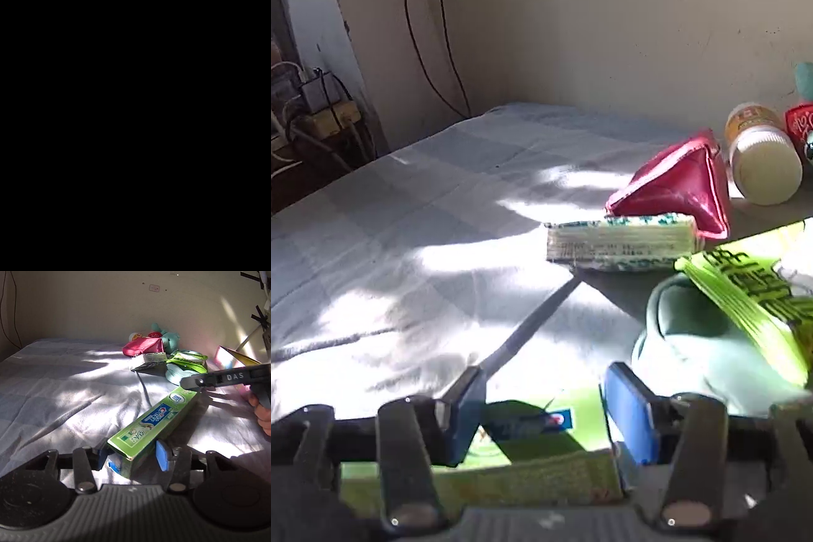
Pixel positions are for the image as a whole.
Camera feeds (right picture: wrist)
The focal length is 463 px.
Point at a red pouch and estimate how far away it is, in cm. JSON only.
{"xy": [682, 191], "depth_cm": 24.4}
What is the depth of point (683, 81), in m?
0.413
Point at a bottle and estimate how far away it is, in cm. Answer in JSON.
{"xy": [762, 154], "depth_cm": 28.3}
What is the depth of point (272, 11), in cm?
77.8
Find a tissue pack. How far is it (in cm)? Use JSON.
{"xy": [620, 247], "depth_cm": 22.4}
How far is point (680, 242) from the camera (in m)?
0.220
